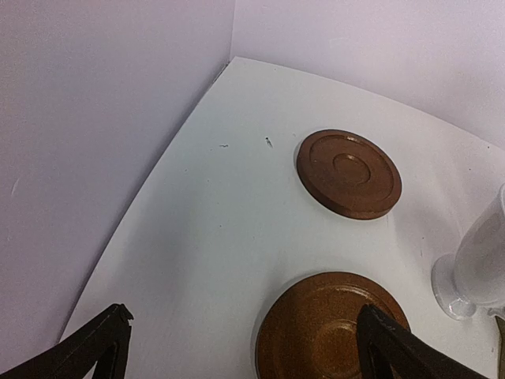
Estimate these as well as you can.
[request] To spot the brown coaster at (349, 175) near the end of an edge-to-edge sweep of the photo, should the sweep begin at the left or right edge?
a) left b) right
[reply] a) left
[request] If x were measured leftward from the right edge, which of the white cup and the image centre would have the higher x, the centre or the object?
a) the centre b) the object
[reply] a) the centre
